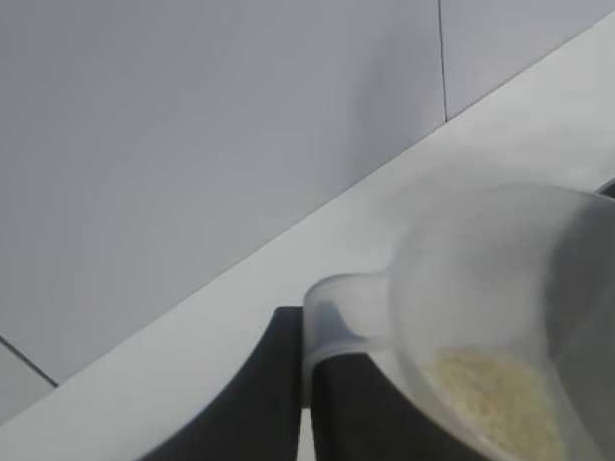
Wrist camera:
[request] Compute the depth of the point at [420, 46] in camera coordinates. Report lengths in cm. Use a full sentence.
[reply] The camera's distance to the point at [420, 46] comes out to 41.1cm.
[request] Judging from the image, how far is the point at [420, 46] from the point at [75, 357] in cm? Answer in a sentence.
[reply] The real-world distance between the point at [420, 46] and the point at [75, 357] is approximately 34.6cm.
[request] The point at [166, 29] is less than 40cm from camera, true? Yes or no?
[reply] Yes.
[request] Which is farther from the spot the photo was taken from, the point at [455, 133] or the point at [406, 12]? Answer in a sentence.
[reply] Between the point at [406, 12] and the point at [455, 133], the one that lies farther from the camera is the point at [455, 133].
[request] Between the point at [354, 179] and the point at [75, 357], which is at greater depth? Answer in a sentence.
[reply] Between the point at [354, 179] and the point at [75, 357], the one lying at greater depth is the point at [354, 179].
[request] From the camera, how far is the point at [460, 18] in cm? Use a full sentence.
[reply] The camera's distance to the point at [460, 18] comes out to 42.7cm.
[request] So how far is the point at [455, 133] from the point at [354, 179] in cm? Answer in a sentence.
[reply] Going straight from the point at [455, 133] to the point at [354, 179] covers 10.6cm.
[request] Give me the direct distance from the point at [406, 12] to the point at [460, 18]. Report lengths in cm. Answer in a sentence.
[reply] The distance of the point at [406, 12] from the point at [460, 18] is about 6.7cm.
